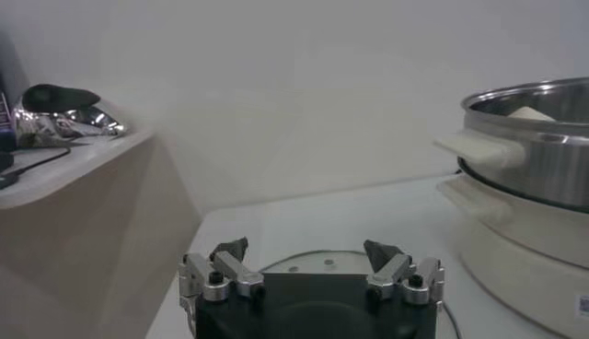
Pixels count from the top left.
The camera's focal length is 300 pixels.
(1) Depth of the spot at (458, 53) from the viewer? I need it in inches. Digits only.
Solution: 24.0
(2) Work out how far the spot at (563, 293) is from the camera's viewpoint. I need it in inches. Digits only.
Solution: 11.2
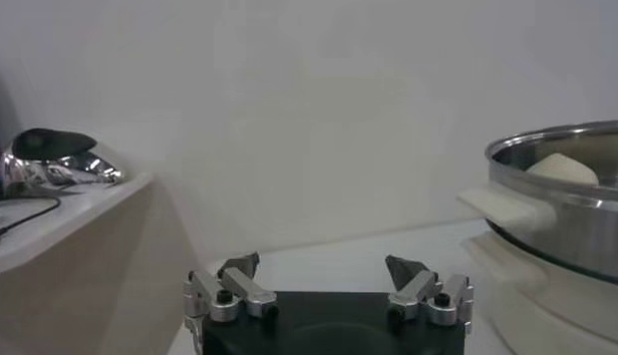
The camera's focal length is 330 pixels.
(3) Depth of the spot at (529, 347) from the viewer? I need it in inches. Digits only.
Solution: 13.0
(4) Work out how far the spot at (510, 112) is from the camera's viewpoint. I need it in inches. Digits only.
Solution: 24.7
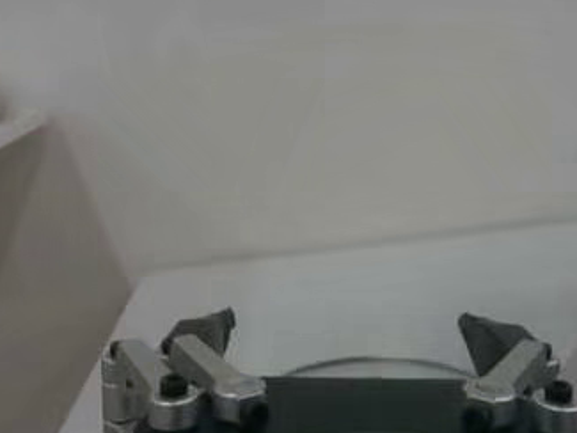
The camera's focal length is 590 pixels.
(5) Depth of the spot at (201, 141) from the viewer? I need it in inches. Digits only.
Solution: 26.1
(6) Work out how far the spot at (451, 137) is from the camera's viewpoint. I need it in inches. Digits only.
Solution: 25.6
